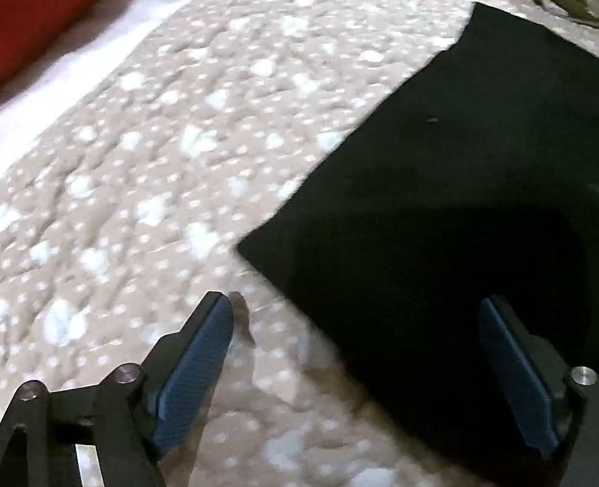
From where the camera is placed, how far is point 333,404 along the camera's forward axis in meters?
0.108

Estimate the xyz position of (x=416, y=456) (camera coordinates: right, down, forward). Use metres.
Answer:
(0.032, 0.066, 0.097)

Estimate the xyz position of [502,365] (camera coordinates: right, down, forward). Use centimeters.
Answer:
(5.4, 3.5, 8.8)

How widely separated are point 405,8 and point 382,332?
0.715ft

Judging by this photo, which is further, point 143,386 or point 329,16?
point 329,16

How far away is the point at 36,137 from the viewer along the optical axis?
0.150 metres

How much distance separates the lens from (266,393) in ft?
0.362

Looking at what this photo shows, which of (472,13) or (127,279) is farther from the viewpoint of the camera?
(472,13)

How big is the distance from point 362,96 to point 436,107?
36 mm

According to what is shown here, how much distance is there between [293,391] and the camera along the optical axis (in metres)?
0.111

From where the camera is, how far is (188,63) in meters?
0.178

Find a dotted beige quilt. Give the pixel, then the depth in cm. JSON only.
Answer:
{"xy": [165, 137], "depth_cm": 15.8}

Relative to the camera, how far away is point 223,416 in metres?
0.106

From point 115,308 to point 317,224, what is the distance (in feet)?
0.263

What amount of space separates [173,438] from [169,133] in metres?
0.131

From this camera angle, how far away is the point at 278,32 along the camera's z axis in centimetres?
18.8

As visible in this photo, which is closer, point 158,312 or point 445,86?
point 158,312

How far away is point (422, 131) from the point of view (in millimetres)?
151
